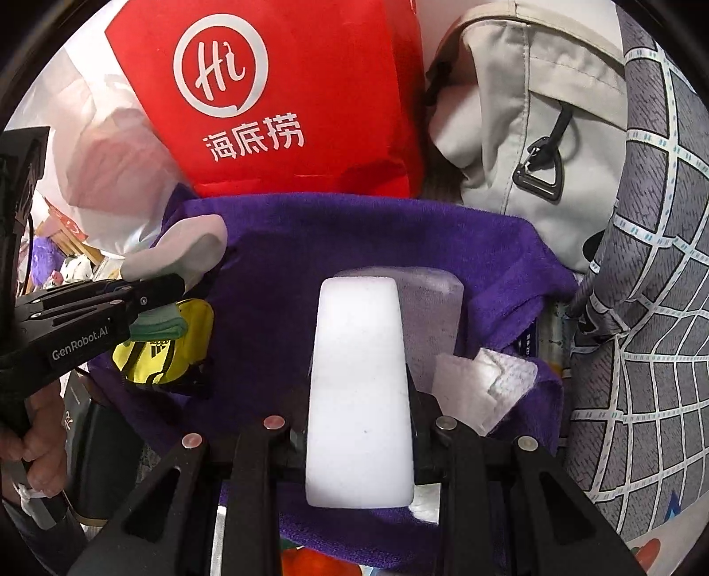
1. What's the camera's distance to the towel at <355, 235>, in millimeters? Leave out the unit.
195
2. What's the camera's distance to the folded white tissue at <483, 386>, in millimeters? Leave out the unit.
110
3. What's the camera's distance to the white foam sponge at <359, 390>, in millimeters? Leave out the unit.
83
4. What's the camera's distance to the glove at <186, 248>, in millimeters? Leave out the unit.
135
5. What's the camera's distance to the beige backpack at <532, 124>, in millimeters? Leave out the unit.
113
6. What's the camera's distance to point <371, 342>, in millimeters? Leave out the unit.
94
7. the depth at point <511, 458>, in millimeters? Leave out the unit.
63
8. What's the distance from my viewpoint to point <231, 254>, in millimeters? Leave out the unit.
226
